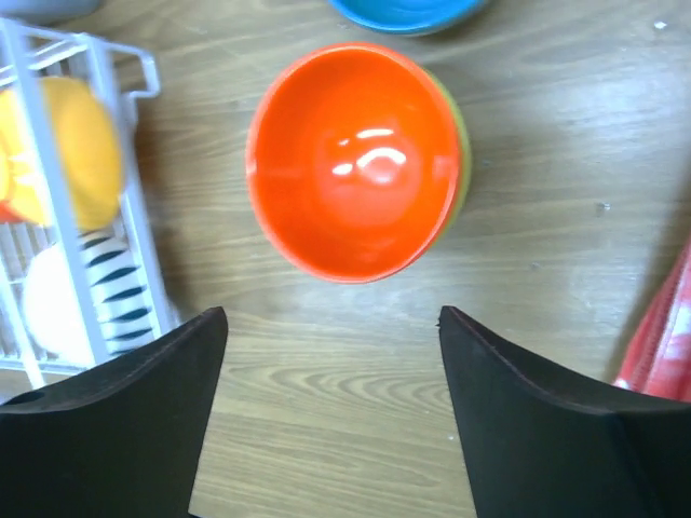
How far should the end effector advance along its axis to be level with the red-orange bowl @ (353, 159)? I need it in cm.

10.8

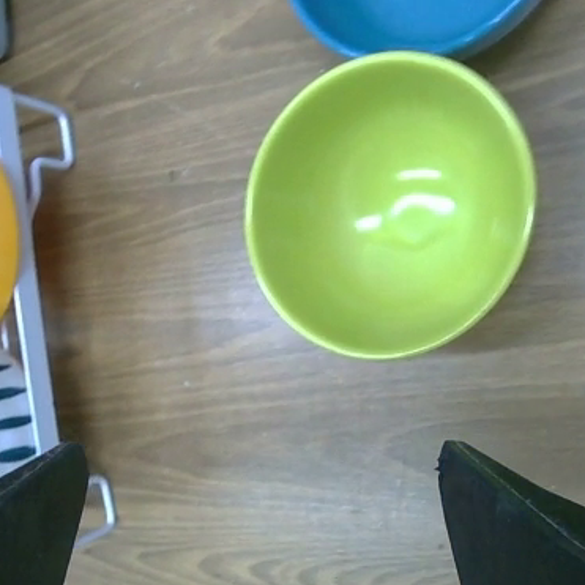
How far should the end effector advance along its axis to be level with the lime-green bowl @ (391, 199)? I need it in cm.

14.6

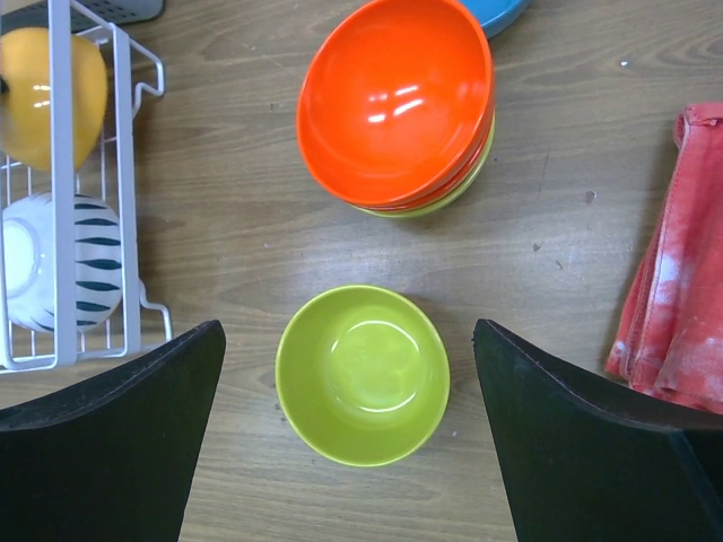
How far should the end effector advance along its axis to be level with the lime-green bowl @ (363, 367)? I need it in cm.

7.3

